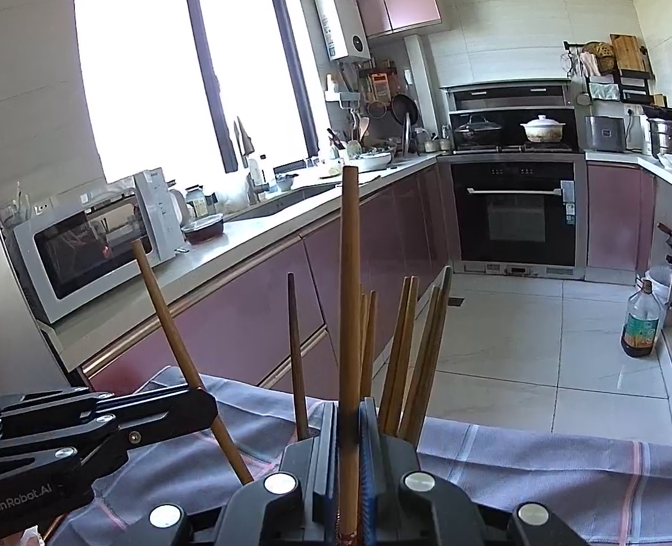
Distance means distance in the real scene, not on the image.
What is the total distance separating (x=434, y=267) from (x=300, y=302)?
1.291 m

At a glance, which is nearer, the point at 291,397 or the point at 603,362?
the point at 291,397

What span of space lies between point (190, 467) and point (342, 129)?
7.311 ft

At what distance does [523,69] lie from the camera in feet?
6.640

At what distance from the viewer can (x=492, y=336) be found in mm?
1641

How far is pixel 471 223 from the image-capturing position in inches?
86.42

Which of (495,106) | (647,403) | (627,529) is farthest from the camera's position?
(495,106)

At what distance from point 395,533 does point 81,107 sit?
142.7 centimetres

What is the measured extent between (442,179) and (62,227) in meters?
2.023

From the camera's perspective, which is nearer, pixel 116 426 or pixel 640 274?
pixel 116 426

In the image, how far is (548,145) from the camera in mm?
1851

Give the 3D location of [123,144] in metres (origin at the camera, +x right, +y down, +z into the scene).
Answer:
(-0.839, -0.537, 1.230)

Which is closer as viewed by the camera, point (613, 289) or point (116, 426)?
point (116, 426)

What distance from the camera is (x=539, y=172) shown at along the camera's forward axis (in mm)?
1822

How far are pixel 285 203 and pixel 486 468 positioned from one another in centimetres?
142.2

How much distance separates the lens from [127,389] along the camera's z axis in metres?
0.623

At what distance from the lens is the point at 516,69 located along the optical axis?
205.4 centimetres

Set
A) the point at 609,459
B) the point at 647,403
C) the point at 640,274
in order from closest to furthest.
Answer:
the point at 609,459
the point at 647,403
the point at 640,274

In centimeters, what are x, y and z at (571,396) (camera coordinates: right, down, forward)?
(90.9, 44.6, 114.7)

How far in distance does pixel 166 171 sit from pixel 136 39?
664 millimetres

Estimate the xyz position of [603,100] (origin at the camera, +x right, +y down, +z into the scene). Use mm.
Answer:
(1723, -1218, 1755)

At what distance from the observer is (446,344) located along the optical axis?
1675mm

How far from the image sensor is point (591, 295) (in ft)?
5.686
